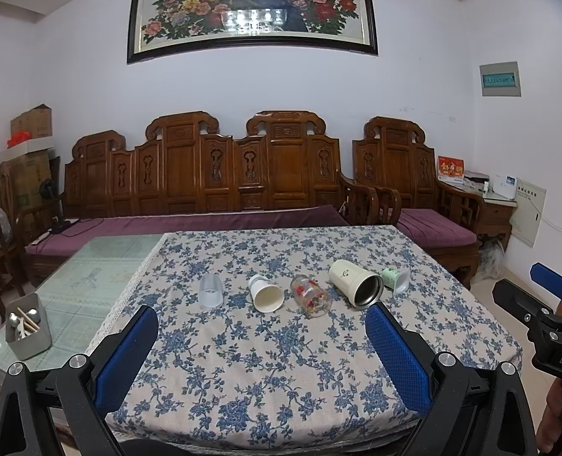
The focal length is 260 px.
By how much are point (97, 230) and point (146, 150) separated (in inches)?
25.69

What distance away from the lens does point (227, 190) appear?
63.87 inches

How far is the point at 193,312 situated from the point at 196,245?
371 mm

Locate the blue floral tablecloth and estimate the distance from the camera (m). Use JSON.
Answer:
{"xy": [262, 359], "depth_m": 0.434}

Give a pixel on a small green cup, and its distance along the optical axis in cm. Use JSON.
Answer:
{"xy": [396, 278], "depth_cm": 60.5}

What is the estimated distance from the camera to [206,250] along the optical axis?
0.863 metres

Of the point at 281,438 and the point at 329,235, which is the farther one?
the point at 329,235

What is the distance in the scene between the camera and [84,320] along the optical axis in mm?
475

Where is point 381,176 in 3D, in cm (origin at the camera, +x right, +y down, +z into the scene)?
(71.6, -36.7, 170.3)

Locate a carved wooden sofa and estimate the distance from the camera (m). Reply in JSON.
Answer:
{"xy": [221, 184], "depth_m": 1.624}

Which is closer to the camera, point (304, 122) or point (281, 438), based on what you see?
point (281, 438)

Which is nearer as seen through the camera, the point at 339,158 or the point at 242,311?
the point at 242,311

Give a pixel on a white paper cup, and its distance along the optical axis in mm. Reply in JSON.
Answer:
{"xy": [265, 293], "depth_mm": 558}

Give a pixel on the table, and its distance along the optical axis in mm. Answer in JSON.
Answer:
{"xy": [104, 276], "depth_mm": 670}

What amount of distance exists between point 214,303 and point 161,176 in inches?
51.95

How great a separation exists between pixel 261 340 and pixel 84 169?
1.928m

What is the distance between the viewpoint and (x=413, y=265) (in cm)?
76.2

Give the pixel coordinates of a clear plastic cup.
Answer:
(211, 290)

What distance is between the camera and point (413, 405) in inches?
2.55

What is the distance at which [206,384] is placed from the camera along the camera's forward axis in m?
0.371

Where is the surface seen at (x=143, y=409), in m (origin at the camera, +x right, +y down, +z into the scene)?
(-0.219, 0.299, 0.295)

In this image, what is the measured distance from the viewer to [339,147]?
1704 millimetres

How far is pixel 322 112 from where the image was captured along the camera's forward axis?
5.311 feet
